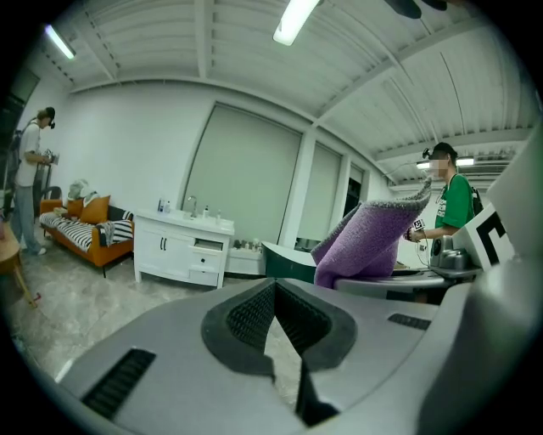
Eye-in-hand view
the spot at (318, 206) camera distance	2.26 metres
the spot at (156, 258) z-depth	0.94 metres
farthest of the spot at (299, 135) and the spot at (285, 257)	the spot at (299, 135)
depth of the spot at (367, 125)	1.65 metres
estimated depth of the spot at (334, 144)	2.09 metres
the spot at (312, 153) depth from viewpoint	1.96 metres
